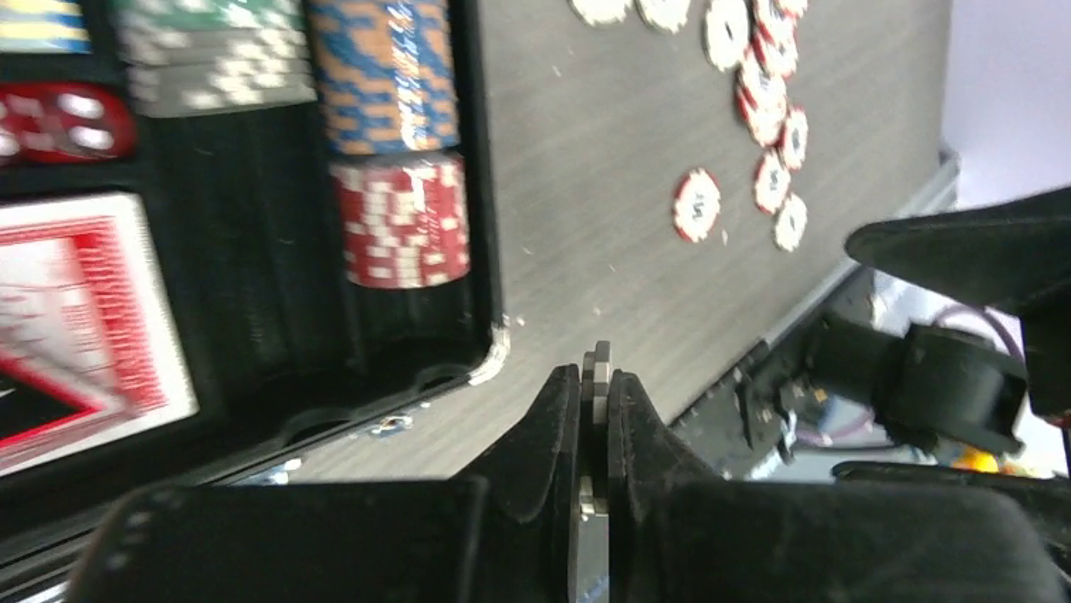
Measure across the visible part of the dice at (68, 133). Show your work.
Actual span ~ 1.8 cm
Edge pixels: (68, 83), (68, 162)
Apparent span = 162 - 83 = 79 px
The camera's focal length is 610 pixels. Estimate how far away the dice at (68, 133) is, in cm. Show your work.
Distance = focal length * actual span / apparent span = 610 * 1.8 / 79 = 13.9 cm
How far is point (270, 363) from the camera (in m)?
0.198
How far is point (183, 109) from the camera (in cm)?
14.4
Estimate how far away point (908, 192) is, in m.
0.580
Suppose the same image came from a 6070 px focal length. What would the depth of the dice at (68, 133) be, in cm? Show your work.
Distance = focal length * actual span / apparent span = 6070 * 1.8 / 79 = 138.3 cm
